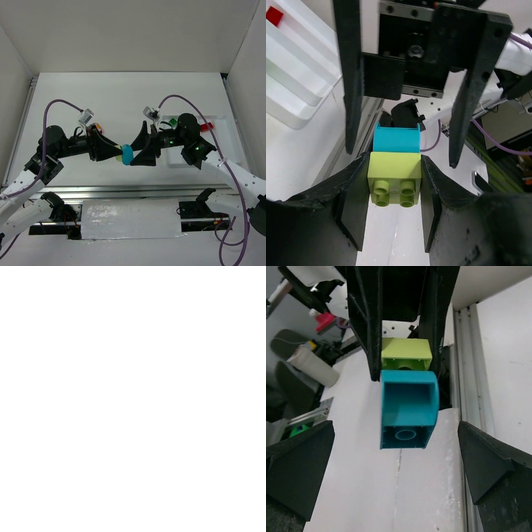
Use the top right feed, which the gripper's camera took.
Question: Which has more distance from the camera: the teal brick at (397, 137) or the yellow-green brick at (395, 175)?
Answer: teal brick

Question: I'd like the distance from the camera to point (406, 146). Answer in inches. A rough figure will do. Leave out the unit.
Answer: 6

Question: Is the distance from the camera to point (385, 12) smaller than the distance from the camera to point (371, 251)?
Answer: Yes

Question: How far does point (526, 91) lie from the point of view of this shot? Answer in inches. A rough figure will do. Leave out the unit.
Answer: 18

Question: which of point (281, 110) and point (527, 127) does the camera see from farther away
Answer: point (527, 127)

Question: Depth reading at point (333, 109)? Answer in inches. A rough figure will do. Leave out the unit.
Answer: 22

